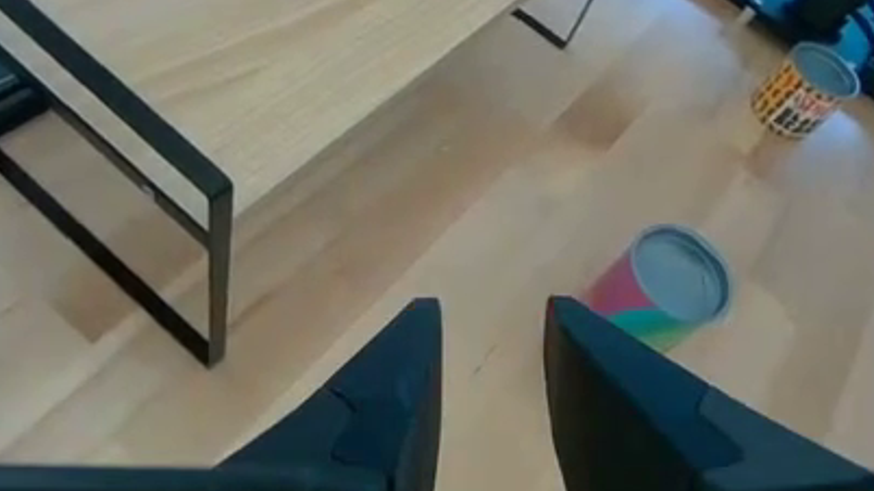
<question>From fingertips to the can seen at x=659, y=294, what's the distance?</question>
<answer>312mm</answer>
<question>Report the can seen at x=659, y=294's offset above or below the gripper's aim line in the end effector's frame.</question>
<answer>126mm down</answer>
